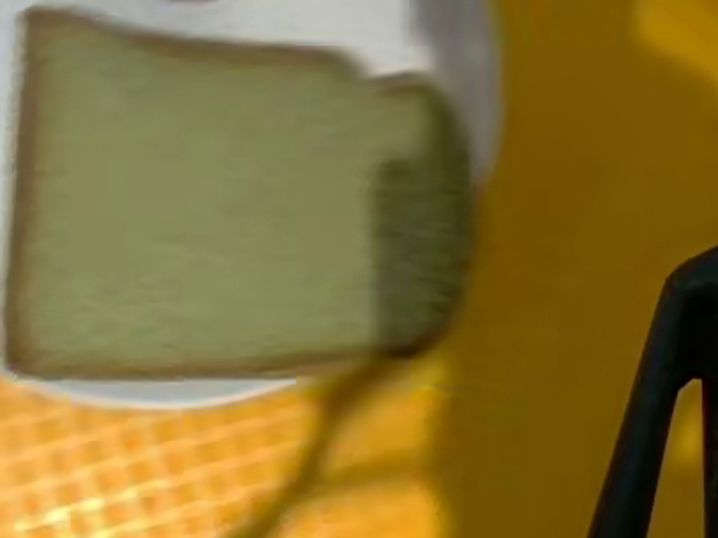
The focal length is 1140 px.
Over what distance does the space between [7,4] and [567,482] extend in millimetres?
232

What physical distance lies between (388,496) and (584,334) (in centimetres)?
8.8

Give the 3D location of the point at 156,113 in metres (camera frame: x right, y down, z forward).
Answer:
(-0.056, -0.045, 0.362)

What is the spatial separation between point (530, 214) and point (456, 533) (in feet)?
0.375

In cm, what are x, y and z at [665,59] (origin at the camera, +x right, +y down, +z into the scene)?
(11.1, -7.7, 40.1)

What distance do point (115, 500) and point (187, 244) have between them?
0.089 m

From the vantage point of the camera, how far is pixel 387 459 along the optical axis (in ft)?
1.283

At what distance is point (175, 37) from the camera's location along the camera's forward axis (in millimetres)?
369

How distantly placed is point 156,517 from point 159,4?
16.1 centimetres

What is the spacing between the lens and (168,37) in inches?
14.46

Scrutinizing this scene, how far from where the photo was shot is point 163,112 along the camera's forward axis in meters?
0.362

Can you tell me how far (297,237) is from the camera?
360mm

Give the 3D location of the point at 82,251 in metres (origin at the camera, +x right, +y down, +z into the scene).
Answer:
(-0.076, -0.004, 0.356)

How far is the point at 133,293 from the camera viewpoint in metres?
0.356

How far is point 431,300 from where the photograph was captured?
0.356 m

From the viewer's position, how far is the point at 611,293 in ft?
1.306

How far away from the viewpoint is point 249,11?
0.376 m

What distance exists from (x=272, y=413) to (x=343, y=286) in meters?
0.057
